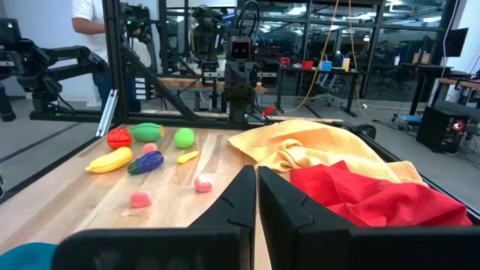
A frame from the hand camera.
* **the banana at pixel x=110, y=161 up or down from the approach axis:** down
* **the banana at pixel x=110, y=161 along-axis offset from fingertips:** 31.9cm
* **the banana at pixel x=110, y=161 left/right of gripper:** left
